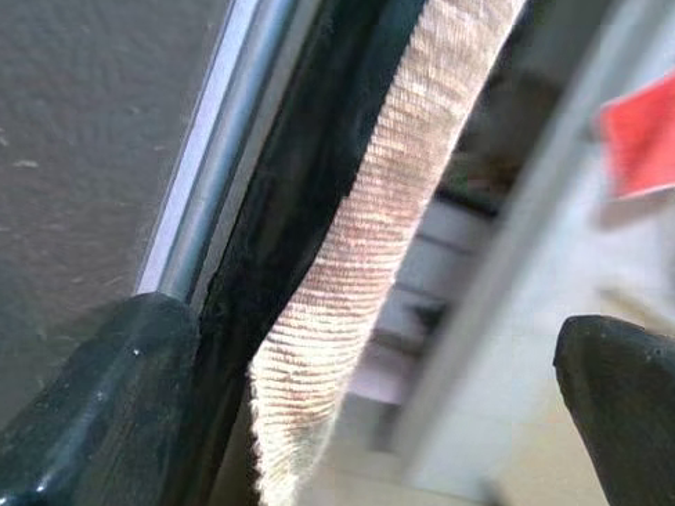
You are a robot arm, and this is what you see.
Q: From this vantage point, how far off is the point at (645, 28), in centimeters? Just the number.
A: 90.2
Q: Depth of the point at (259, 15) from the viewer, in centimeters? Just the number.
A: 9.5
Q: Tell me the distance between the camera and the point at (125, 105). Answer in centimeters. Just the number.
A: 8.8
